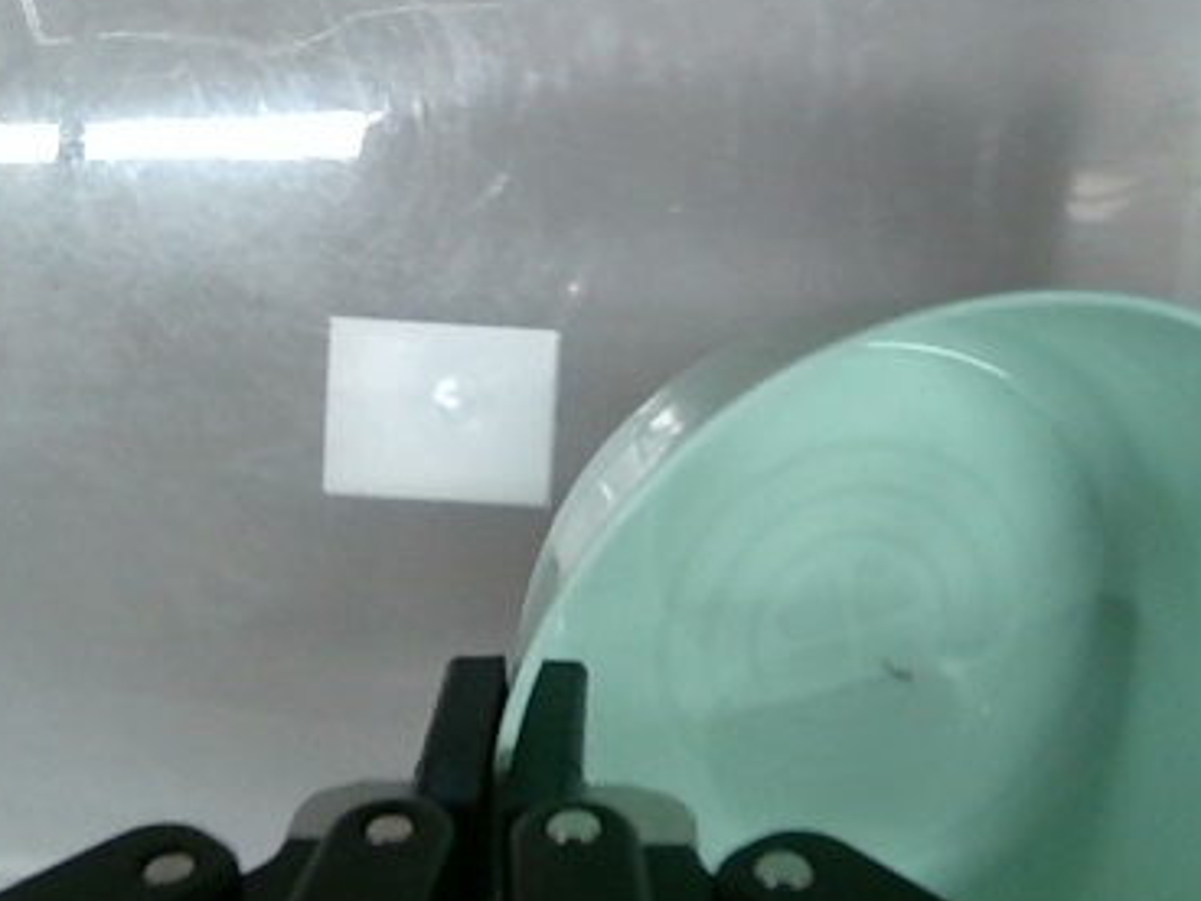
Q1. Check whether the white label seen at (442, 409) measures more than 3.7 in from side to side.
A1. no

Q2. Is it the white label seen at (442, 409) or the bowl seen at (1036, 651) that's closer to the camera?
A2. the bowl

